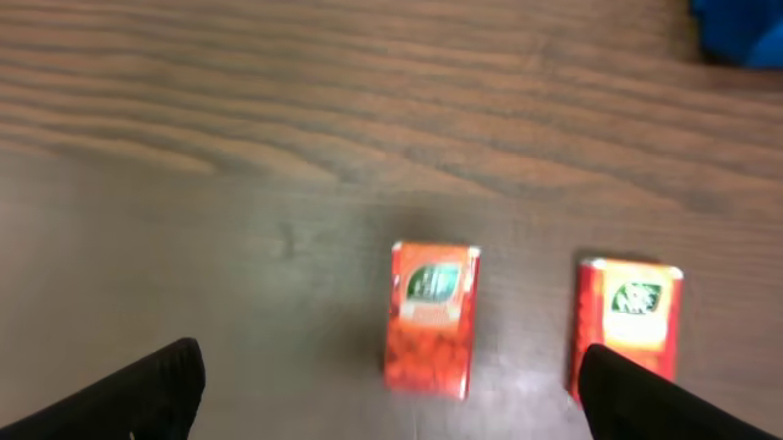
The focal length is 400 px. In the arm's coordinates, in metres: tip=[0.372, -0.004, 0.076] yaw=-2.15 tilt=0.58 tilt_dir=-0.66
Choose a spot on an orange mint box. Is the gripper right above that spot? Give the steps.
Orange mint box: pixel (433, 268)
Going straight down, the gripper lands at: (384, 323)
Error right in the image ≈ 0.020 m
Error up in the image ≈ 0.024 m
Image right, in the arm's axes = (cos(yaw), sin(yaw)) = (cos(-2.15), sin(-2.15)) = (-0.547, -0.837)
Image up, in the arm's axes = (-sin(yaw), cos(yaw)) = (0.837, -0.547)
Move = error right * image right + error up * image up = 0.020 * (-0.547, -0.837) + 0.024 * (0.837, -0.547) = (0.009, -0.030) m
New position = tip + move = (0.372, -0.004) + (0.009, -0.030) = (0.381, -0.034) m
Length of the move = sqrt(0.009^2 + (-0.030)^2) = 0.031 m
Lined up (within 0.02 m)? 0.031 >= 0.02, so no
